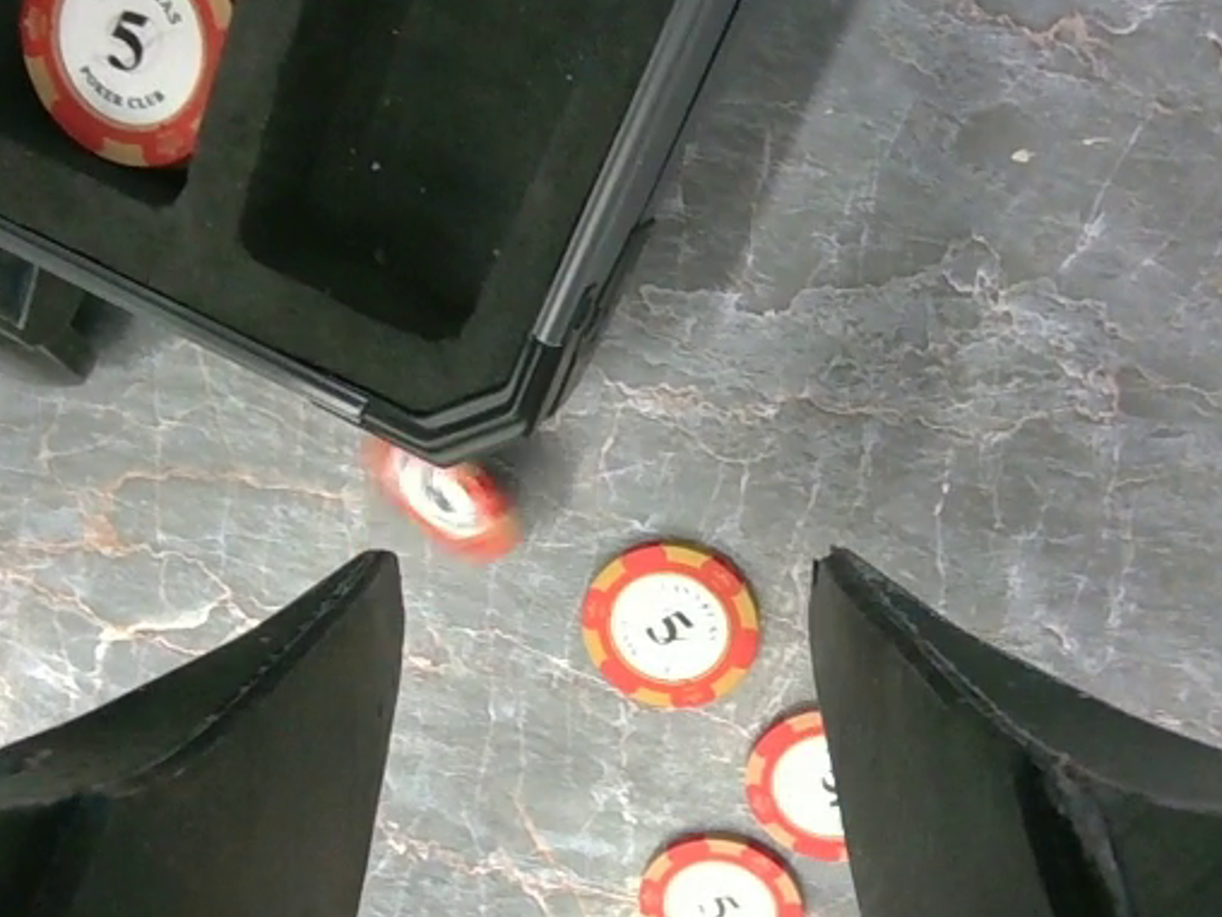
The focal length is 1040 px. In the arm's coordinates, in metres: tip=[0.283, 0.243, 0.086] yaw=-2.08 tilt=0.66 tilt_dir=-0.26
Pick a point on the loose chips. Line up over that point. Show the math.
Loose chips: pixel (672, 624)
Spot straight below the gripper: (674, 439)
Offset right in the image ≈ 0.001 m
Offset up in the image ≈ -0.042 m
Image right, in the arm's axes = (cos(yaw), sin(yaw)) = (cos(-2.08), sin(-2.08)) = (-0.487, -0.873)
Image up, in the arm's axes = (-sin(yaw), cos(yaw)) = (0.873, -0.487)
Move = offset right · image right + offset up · image up = 0.001 · (-0.487, -0.873) + (-0.042) · (0.873, -0.487) = (-0.037, 0.020) m
Target = tip + move = (0.283, 0.243) + (-0.037, 0.020) = (0.246, 0.263) m
Length of the move = √((-0.037)² + 0.020²) = 0.042 m
Lined up before the move (within 0.02 m)? 0.042 ≥ 0.02, so no
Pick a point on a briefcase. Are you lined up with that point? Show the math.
Briefcase: pixel (540, 364)
Spot straight below the gripper: (674, 439)
Offset right in the image ≈ -0.014 m
Offset up in the image ≈ 0.025 m
Image right, in the arm's axes = (cos(yaw), sin(yaw)) = (cos(-2.08), sin(-2.08)) = (-0.487, -0.873)
Image up, in the arm's axes = (-sin(yaw), cos(yaw)) = (0.873, -0.487)
Move = offset right · image right + offset up · image up = -0.014 · (-0.487, -0.873) + 0.025 · (0.873, -0.487) = (0.029, 0.000) m
Target = tip + move = (0.283, 0.243) + (0.029, 0.000) = (0.312, 0.243) m
Length of the move = √(0.029² + 0.000²) = 0.029 m
Lined up (within 0.02 m)? 0.029 ≥ 0.02, so no
